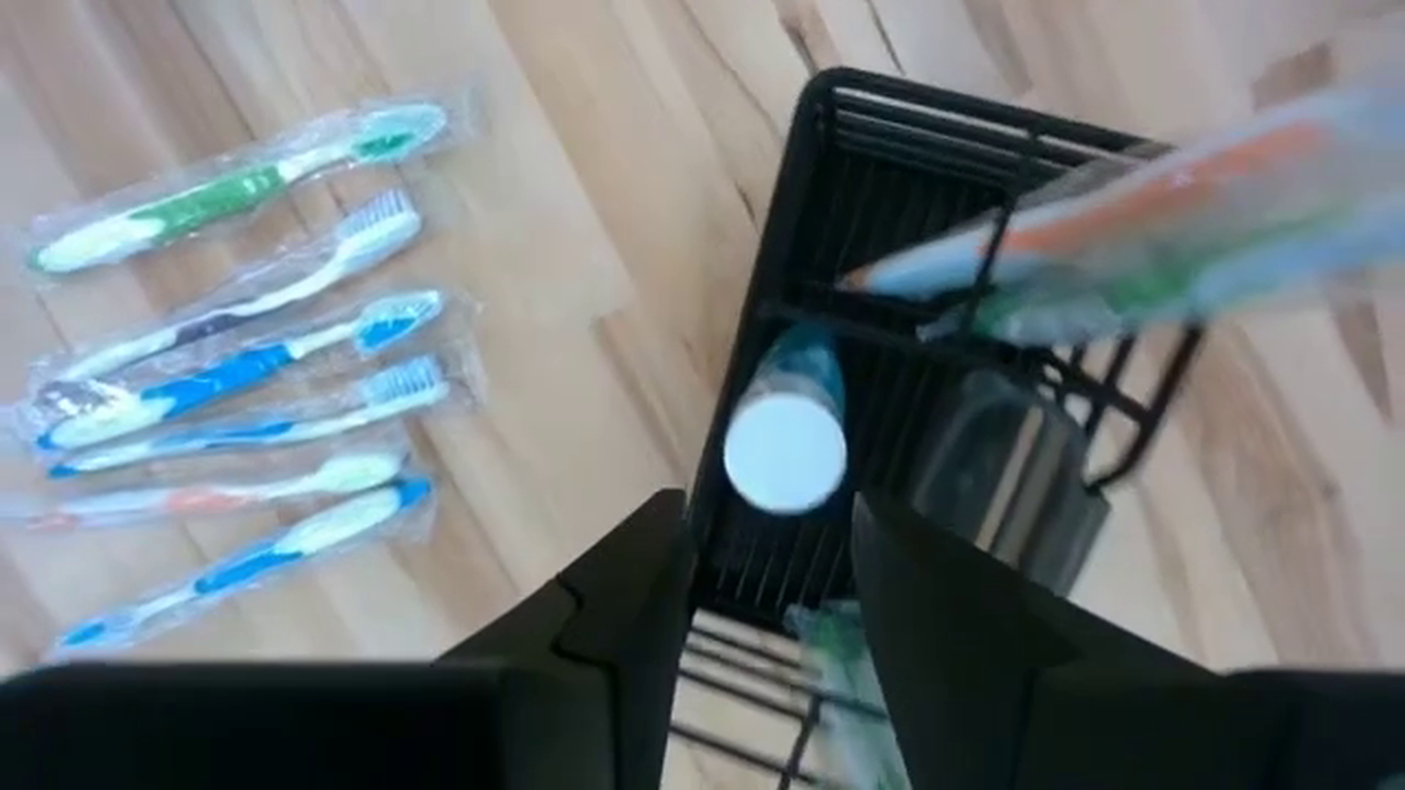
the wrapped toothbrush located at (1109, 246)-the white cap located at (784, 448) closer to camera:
wrapped toothbrush
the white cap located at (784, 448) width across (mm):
22
